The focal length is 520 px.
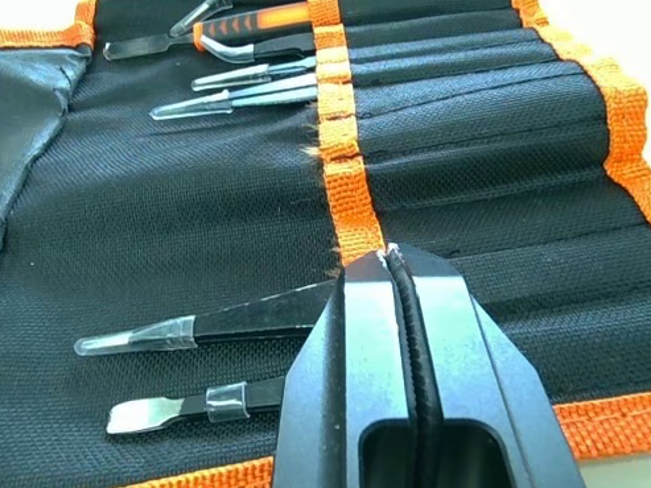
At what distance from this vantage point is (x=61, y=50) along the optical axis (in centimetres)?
18.5

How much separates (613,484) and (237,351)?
2.88 inches

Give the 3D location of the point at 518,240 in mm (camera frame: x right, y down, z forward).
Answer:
(44, -1, 116)

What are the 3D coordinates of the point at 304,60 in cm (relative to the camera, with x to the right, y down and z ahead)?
(-0.7, -6.2, 17.2)

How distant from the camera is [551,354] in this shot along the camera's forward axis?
0.097 metres

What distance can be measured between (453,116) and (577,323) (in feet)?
0.193

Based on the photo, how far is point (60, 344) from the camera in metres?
0.116

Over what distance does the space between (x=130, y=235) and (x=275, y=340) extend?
4.9 cm

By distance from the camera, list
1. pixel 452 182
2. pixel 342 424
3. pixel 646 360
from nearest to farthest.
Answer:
pixel 342 424
pixel 646 360
pixel 452 182

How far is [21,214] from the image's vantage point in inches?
5.45

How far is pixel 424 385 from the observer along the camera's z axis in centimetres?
6.5

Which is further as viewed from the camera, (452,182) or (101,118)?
(101,118)

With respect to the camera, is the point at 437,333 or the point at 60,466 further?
the point at 60,466

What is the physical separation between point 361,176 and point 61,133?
105mm

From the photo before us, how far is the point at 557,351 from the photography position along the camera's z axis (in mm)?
97

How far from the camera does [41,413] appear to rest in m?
0.106

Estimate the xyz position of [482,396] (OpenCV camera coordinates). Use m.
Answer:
(0.019, 0.019, 0.063)

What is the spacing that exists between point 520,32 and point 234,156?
10.2 cm

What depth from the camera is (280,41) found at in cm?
17.9

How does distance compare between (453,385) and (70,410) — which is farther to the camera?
(70,410)

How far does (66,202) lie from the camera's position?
13.8 centimetres

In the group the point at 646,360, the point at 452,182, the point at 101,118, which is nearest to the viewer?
the point at 646,360

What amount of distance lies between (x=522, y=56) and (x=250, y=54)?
0.089 metres
